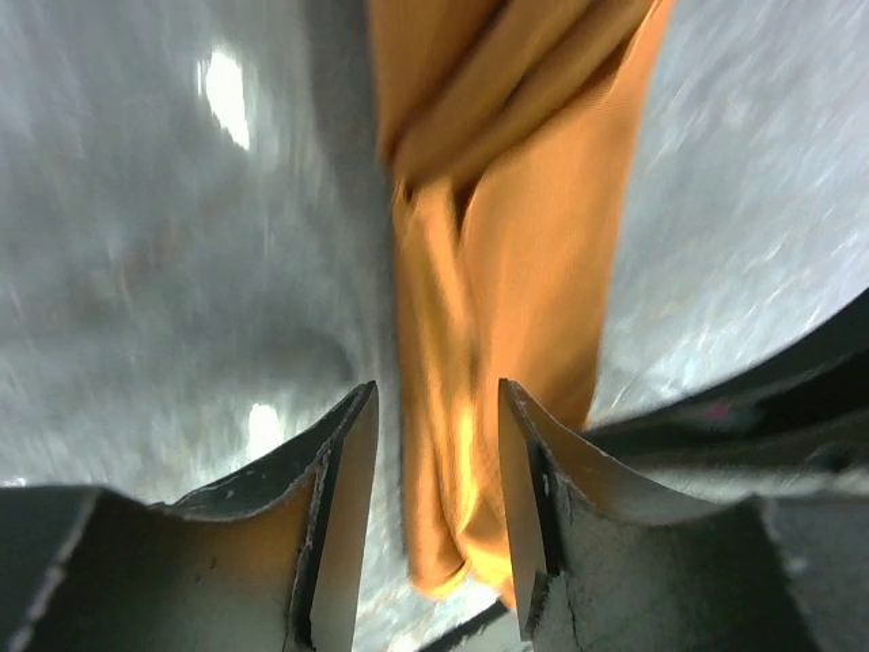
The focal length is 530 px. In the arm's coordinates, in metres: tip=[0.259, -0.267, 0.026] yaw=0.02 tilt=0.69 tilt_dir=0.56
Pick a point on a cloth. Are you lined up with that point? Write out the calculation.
Cloth: at (511, 101)
Where the gripper would land if lowered vertically: (416, 376)
Error right in the image ≈ 0.030 m
Error up in the image ≈ 0.072 m
Image right, in the arm's axes = (cos(yaw), sin(yaw)) = (cos(0.02), sin(0.02)) = (1.000, 0.020)
Image up, in the arm's axes = (-sin(yaw), cos(yaw)) = (-0.020, 1.000)
Move = error right × image right + error up × image up = 0.030 × (1.000, 0.020) + 0.072 × (-0.020, 1.000) = (0.029, 0.073) m
Goal = tip + move = (0.259, -0.267) + (0.029, 0.073) = (0.288, -0.194) m
Length of the move = √(0.029² + 0.073²) = 0.079 m
Lined up (within 0.02 m)? 0.079 ≥ 0.02, so no
